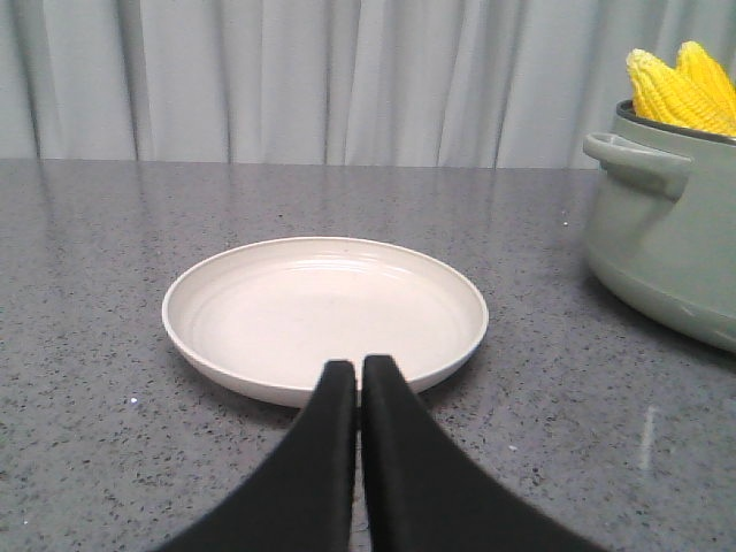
Weighing pixel 20,424 against pixel 478,252 for camera distance, the nearer is pixel 20,424.
The distance from the camera to pixel 311,97 is 76.0 centimetres.
For pixel 682,101 versus pixel 188,136, closer to the camera is pixel 682,101.
